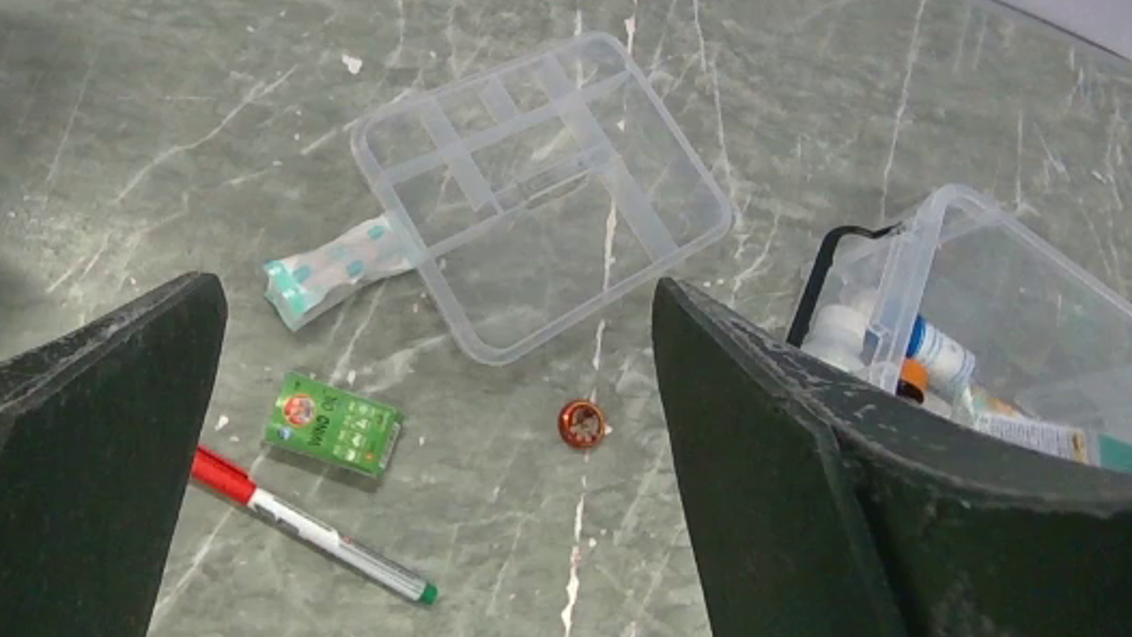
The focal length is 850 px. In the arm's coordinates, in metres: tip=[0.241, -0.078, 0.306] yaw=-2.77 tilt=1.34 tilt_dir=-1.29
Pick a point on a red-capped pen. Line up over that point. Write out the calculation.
Red-capped pen: pixel (306, 526)
Spot straight below the gripper: (270, 490)
Offset right in the picture ≈ 0.019 m
Offset up in the picture ≈ -0.016 m
Picture right, in the arm's axes = (cos(yaw), sin(yaw)) = (cos(-2.77), sin(-2.77)) = (-0.932, -0.363)
Picture up, in the arm's axes = (-sin(yaw), cos(yaw)) = (0.363, -0.932)
Move = offset right × picture right + offset up × picture up = 0.019 × (-0.932, -0.363) + (-0.016) × (0.363, -0.932) = (-0.024, 0.008) m
Target = tip + move = (0.241, -0.078) + (-0.024, 0.008) = (0.217, -0.070) m
Distance to move = √((-0.024)² + 0.008²) = 0.025 m
Lined up already (within 0.02 m)? 0.025 ≥ 0.02, so no
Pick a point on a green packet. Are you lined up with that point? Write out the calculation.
Green packet: pixel (334, 422)
Spot straight below the gripper: (270, 490)
Offset right in the picture ≈ 0.026 m
Offset up in the picture ≈ 0.030 m
Picture right, in the arm's axes = (cos(yaw), sin(yaw)) = (cos(-2.77), sin(-2.77)) = (-0.932, -0.363)
Picture up, in the arm's axes = (-sin(yaw), cos(yaw)) = (0.363, -0.932)
Move = offset right × picture right + offset up × picture up = 0.026 × (-0.932, -0.363) + 0.030 × (0.363, -0.932) = (-0.013, -0.037) m
Target = tip + move = (0.241, -0.078) + (-0.013, -0.037) = (0.228, -0.115) m
Distance to move = √((-0.013)² + (-0.037)²) = 0.039 m
Lined up (within 0.02 m)? 0.039 ≥ 0.02, so no
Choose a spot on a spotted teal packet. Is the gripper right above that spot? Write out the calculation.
Spotted teal packet: pixel (332, 267)
Spot straight below the gripper: (270, 490)
Offset right in the picture ≈ 0.018 m
Offset up in the picture ≈ 0.108 m
Picture right, in the arm's axes = (cos(yaw), sin(yaw)) = (cos(-2.77), sin(-2.77)) = (-0.932, -0.363)
Picture up, in the arm's axes = (-sin(yaw), cos(yaw)) = (0.363, -0.932)
Move = offset right × picture right + offset up × picture up = 0.018 × (-0.932, -0.363) + 0.108 × (0.363, -0.932) = (0.022, -0.107) m
Target = tip + move = (0.241, -0.078) + (0.022, -0.107) = (0.263, -0.185) m
Distance to move = √(0.022² + (-0.107)²) = 0.109 m
Lined up (within 0.02 m)? 0.109 ≥ 0.02, so no
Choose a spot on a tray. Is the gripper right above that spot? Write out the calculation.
Tray: pixel (541, 192)
Spot straight below the gripper: (270, 490)
Offset right in the picture ≈ 0.145 m
Offset up in the picture ≈ 0.180 m
Picture right, in the arm's axes = (cos(yaw), sin(yaw)) = (cos(-2.77), sin(-2.77)) = (-0.932, -0.363)
Picture up, in the arm's axes = (-sin(yaw), cos(yaw)) = (0.363, -0.932)
Move = offset right × picture right + offset up × picture up = 0.145 × (-0.932, -0.363) + 0.180 × (0.363, -0.932) = (-0.070, -0.220) m
Target = tip + move = (0.241, -0.078) + (-0.070, -0.220) = (0.171, -0.298) m
Distance to move = √((-0.070)² + (-0.220)²) = 0.231 m
Lined up (within 0.02 m)? 0.231 ≥ 0.02, so no
